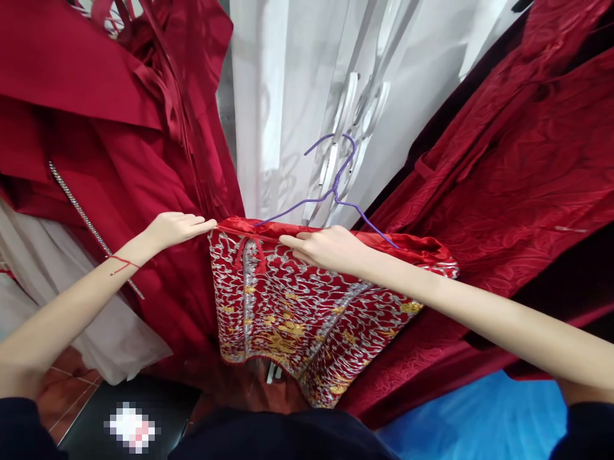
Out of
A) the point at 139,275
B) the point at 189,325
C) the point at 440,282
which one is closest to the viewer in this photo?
the point at 440,282

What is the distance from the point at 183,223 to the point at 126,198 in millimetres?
172

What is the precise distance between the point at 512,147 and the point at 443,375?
53.3 centimetres

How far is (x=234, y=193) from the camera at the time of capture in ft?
1.813

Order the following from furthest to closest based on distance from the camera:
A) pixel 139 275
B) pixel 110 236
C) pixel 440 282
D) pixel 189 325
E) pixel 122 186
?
pixel 189 325
pixel 139 275
pixel 110 236
pixel 122 186
pixel 440 282

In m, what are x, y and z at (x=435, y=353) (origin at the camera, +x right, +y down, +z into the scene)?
(0.214, 0.289, 0.419)

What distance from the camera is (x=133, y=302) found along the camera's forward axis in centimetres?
52.1

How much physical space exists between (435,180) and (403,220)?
0.090m

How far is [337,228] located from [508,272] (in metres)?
0.224

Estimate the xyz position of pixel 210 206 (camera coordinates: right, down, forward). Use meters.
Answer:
(-0.245, -0.080, 0.469)

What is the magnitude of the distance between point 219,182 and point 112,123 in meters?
0.245

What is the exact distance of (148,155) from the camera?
0.928 feet

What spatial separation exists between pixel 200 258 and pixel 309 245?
414 mm

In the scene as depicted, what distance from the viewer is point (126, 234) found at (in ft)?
1.172

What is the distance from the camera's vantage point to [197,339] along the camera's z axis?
0.732 m

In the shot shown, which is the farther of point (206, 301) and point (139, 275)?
point (206, 301)

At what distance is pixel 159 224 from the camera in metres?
0.275

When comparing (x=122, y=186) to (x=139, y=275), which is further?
(x=139, y=275)

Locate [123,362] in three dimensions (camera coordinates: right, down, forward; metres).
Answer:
(-0.616, 0.604, 0.551)

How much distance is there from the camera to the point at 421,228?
417 millimetres

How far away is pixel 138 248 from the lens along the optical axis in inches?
10.41

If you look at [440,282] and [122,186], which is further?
[122,186]

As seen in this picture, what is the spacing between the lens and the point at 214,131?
0.409m
